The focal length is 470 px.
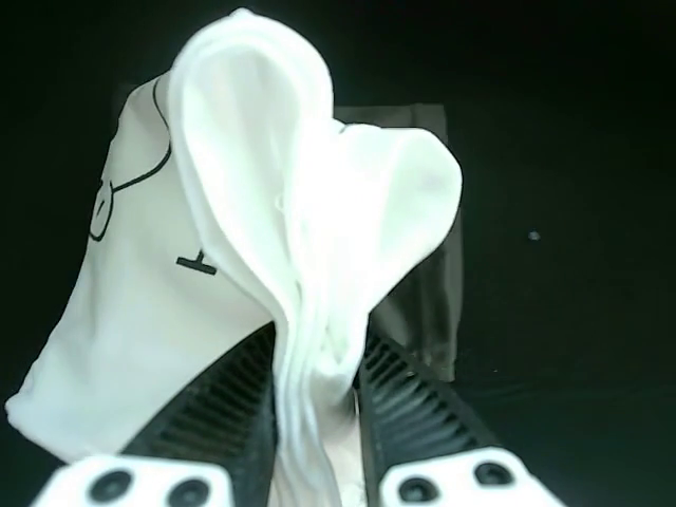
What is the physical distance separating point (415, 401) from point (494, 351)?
0.211 meters

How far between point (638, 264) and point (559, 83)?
133 mm

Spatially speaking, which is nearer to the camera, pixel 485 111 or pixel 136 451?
pixel 136 451

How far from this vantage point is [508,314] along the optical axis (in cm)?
29.6

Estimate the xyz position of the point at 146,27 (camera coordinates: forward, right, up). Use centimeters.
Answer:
(24.8, -10.5, 11.7)

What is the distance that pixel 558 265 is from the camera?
307 mm

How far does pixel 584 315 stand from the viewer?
1.018ft

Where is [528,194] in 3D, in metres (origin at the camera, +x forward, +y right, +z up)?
(0.304, 0.114, 0.038)

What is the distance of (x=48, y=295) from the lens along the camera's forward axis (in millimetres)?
228

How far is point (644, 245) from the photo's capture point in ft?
1.070

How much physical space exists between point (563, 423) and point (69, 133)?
12.86 inches

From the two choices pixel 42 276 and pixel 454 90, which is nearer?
pixel 42 276

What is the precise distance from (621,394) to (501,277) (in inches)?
4.63

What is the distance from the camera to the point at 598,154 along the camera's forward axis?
12.58 inches

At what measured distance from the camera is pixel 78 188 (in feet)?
0.770

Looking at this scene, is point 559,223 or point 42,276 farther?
point 559,223

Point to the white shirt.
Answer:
(276,211)

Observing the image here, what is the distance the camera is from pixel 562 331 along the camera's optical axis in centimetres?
30.5
